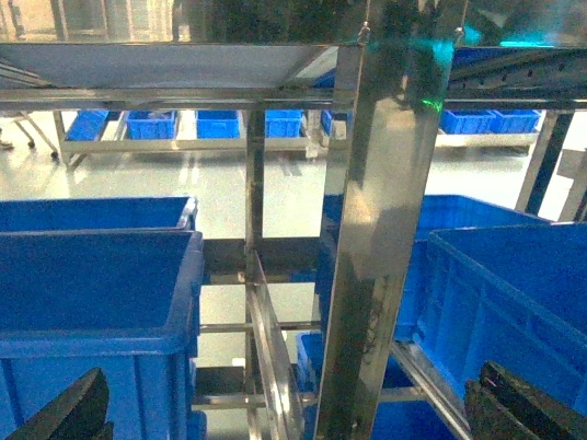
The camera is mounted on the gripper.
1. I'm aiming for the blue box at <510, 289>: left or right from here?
I'd say right.
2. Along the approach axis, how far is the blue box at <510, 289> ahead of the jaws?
11.2 inches along the approach axis.
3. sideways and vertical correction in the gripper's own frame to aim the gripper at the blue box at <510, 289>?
You'd move 9.5 inches right and 6.4 inches down.
